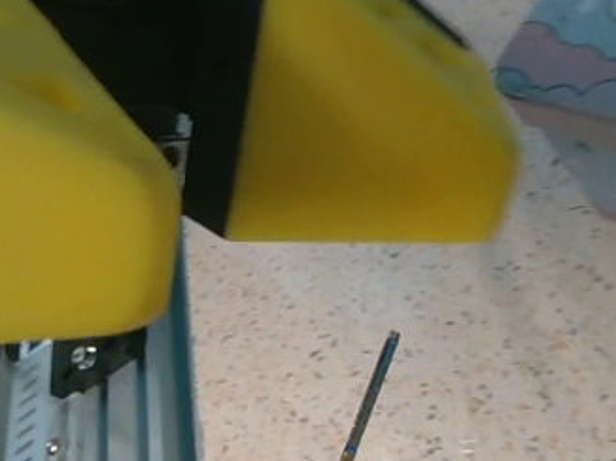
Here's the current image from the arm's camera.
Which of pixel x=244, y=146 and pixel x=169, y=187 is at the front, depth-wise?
pixel x=169, y=187
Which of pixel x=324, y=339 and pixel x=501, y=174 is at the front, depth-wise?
pixel x=501, y=174
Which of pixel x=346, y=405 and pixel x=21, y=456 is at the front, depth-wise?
pixel x=346, y=405
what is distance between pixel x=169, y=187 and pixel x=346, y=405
0.242m
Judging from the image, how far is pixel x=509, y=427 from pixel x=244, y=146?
0.153m
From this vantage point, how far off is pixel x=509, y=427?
0.242m
